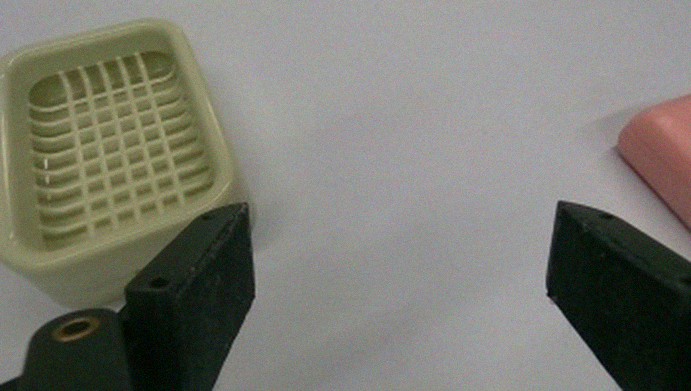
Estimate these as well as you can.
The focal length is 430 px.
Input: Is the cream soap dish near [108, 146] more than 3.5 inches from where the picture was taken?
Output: yes
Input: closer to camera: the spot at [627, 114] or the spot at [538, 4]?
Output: the spot at [627, 114]
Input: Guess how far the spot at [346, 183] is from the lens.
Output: 7.9 inches
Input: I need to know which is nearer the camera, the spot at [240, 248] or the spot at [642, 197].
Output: the spot at [240, 248]
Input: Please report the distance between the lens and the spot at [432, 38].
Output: 10.0 inches
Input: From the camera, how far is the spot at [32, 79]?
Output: 7.9 inches
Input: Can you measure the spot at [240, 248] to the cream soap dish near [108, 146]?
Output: 5.3 inches
